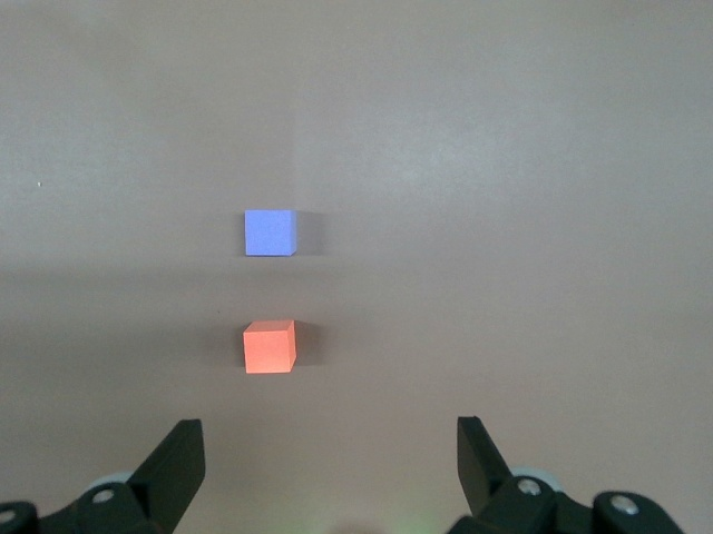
[INFO] estimated depth of the point at (76,310): 0.650m
[INFO] depth at the point at (31,297): 0.646m
[INFO] estimated 3D distance, the point at (335,446) to the point at (502,292): 0.359m
[INFO] camera depth of the point at (660,88): 0.599m
